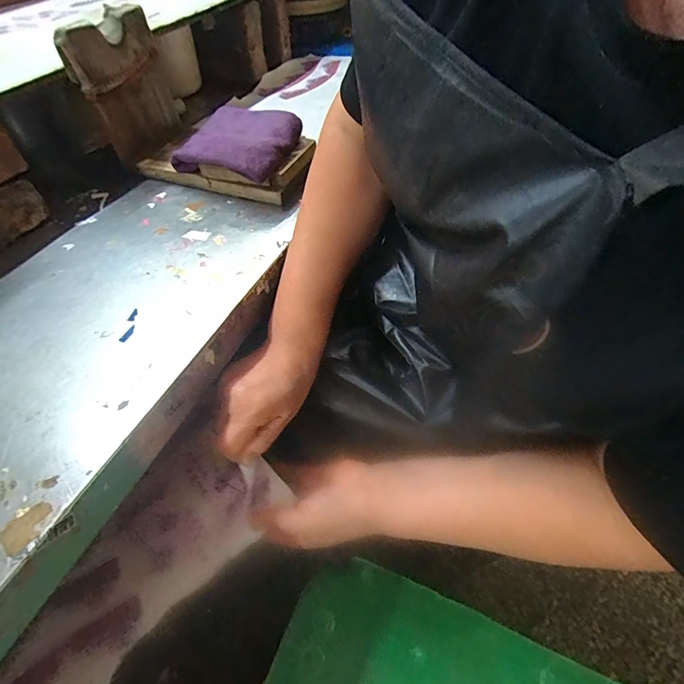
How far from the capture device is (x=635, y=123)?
0.16 meters

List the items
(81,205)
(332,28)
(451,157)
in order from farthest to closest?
(332,28) > (81,205) > (451,157)

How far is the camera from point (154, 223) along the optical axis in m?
0.43

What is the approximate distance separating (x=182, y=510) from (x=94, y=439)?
149 mm

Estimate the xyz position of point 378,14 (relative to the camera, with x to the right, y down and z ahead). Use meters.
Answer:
(0.021, -0.189, 0.219)

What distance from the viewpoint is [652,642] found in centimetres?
71.5

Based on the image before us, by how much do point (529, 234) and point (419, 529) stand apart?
0.841ft

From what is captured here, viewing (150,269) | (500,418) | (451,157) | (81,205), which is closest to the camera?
(451,157)

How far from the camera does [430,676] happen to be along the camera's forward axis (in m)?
0.43

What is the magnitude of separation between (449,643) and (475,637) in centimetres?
3.3

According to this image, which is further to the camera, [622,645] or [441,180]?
[622,645]

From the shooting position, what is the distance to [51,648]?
33.5 centimetres

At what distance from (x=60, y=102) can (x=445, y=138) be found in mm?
474

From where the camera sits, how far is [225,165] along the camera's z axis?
0.43 meters

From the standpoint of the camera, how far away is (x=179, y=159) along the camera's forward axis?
18.07 inches

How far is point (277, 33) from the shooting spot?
720mm

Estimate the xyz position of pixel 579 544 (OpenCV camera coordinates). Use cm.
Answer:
(17.4, 14.8, 27.8)

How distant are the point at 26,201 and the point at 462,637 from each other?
70.4cm

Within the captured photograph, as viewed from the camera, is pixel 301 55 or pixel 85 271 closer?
pixel 85 271

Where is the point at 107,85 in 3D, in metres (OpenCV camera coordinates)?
(-0.271, -0.296, 0.439)

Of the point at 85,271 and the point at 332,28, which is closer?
the point at 85,271

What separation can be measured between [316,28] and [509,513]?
99.3 centimetres

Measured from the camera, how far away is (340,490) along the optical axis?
0.36m
